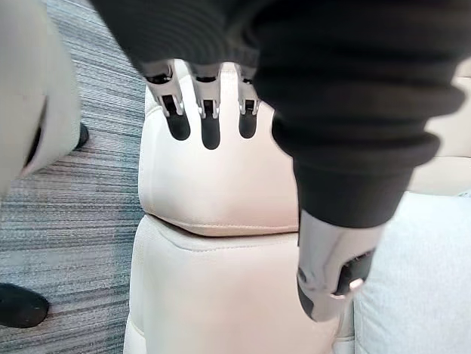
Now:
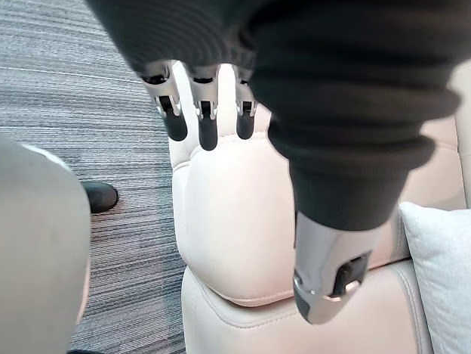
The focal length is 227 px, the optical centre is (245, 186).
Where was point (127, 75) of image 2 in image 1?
hidden
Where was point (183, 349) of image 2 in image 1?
[124, 301]
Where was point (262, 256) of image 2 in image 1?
[224, 186]
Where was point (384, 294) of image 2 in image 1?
hidden
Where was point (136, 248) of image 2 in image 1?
[92, 190]
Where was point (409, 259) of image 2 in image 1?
hidden
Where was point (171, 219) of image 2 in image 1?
[135, 170]
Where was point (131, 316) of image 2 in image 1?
[75, 258]
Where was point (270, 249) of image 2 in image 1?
[233, 182]
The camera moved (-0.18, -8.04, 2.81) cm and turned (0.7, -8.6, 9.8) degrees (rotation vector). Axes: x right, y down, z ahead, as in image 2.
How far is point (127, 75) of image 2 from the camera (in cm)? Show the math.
In image 1: hidden, so can't triangulate
Depth ≈ 58.2 cm
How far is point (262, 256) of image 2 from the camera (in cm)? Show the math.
In image 1: (224, 186)
Lens distortion: small
Without the rotation = (224, 186) rotated by (-0.7, 8.6, -9.8) degrees = (259, 189)
Parallax in y = 189 − 256 = -67 px
Pixels from centre = 189 − 186 = 3 px
Depth = (focal length × move down − pixels from centre × move ahead) / parallax = (227 × (-8.04) − 3 × 2.81) / (-67) = (-1825.08 − 8.43) / (-67) = -1833.51 / (-67) = 27.4 cm
